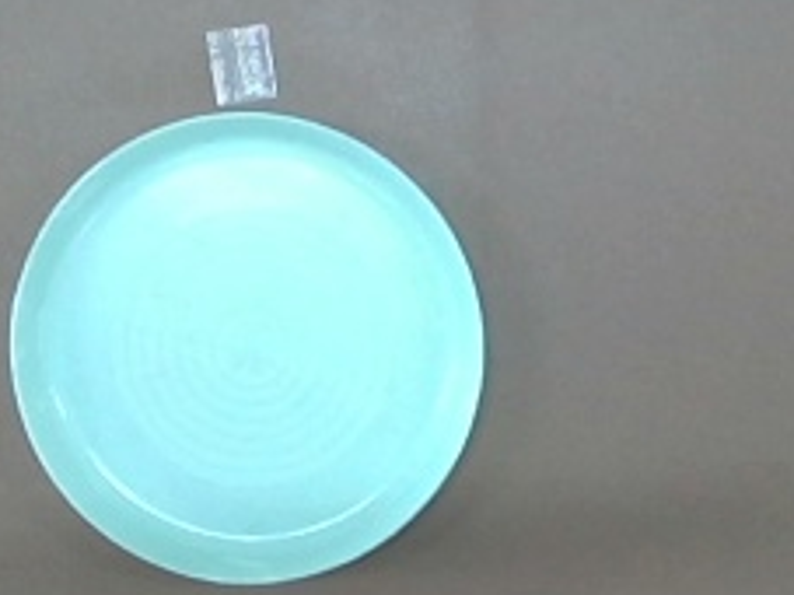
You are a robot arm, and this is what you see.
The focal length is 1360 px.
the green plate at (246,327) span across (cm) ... 18.4
